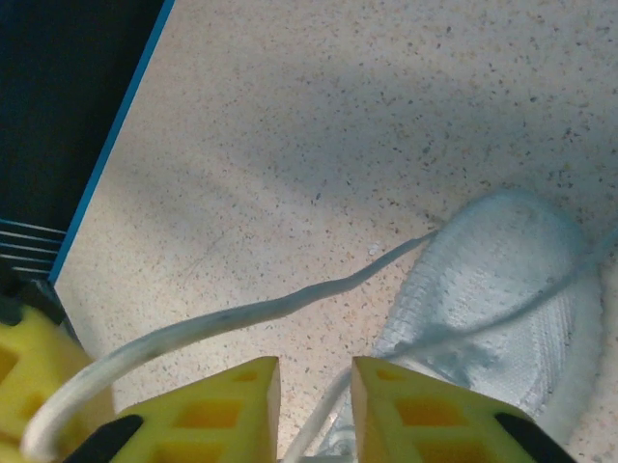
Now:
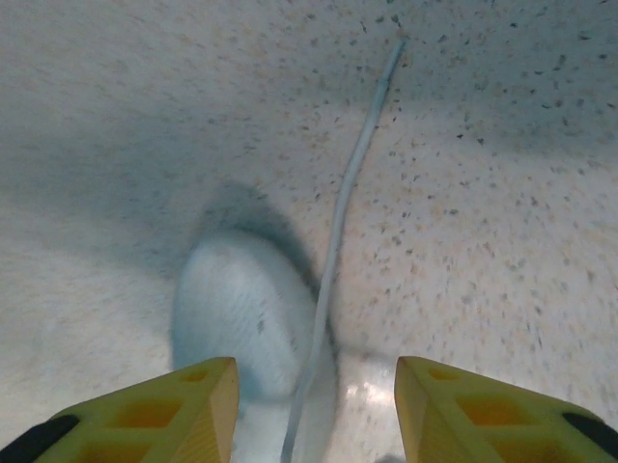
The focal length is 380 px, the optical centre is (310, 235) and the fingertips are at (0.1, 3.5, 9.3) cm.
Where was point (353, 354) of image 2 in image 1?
out of view
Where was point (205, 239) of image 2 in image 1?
[503, 192]
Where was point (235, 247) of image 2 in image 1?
[543, 211]
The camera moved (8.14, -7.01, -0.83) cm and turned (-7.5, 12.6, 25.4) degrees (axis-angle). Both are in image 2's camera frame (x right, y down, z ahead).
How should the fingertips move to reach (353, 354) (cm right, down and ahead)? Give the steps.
Same point in image 1: out of view, so can't triangulate
Depth ≈ 19.6 cm
Right of the camera = (x - centre x) * depth / focal length = (353 - 310) * 19.6 / 380 = 2.2 cm
Down from the camera = (y - centre y) * depth / focal length = (354 - 235) * 19.6 / 380 = 6.1 cm
Offset = (right, down, depth) - fingertips = (2.2, 6.1, 19.6) - (0.1, 3.5, 9.3) = (2.1, 2.6, 10.3) cm
Is that point where the fingertips would close? no
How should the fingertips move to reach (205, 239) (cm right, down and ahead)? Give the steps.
Same point in image 1: (503, 192)
Lens distortion: small
Without the rotation = (503, 192) rotated by (7.5, -12.6, -25.4) degrees = (369, 88)
Parallax in x = 369 - 205 = 164 px
Pixels from centre = 369 - 310 = 59 px
Depth = (focal length * move right - pixels from centre * move ahead) / parallax = (380 * 8.14 - 59 * (-0.83)) / 164 = (3093.2 - (-48.97)) / 164 = 3142.17 / 164 = 19.2 cm
Right of the camera = (x - centre x) * depth / focal length = (205 - 310) * 19.2 / 380 = -5.3 cm
Down from the camera = (y - centre y) * depth / focal length = (239 - 235) * 19.2 / 380 = 0.2 cm
Offset = (right, down, depth) - fingertips = (-5.3, 0.2, 19.2) - (0.1, 3.5, 9.3) = (-5.4, -3.3, 9.9) cm
Is that point where the fingertips would close? no
